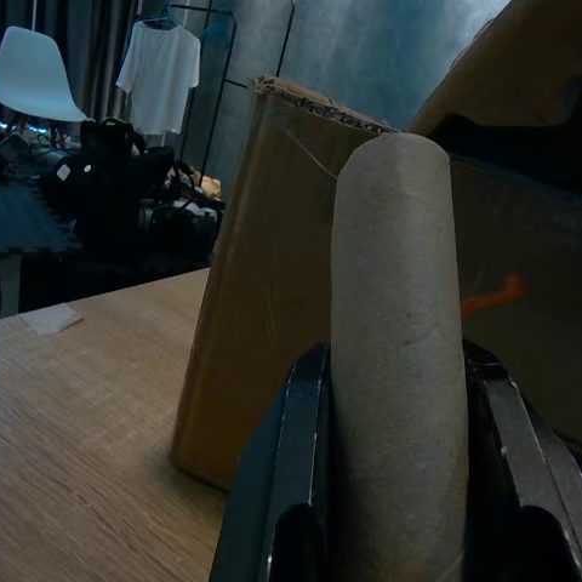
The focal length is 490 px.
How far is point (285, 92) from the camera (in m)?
0.194
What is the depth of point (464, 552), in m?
0.068
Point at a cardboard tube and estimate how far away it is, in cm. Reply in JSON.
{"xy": [399, 369], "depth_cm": 7.5}
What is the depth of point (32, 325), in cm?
32.4
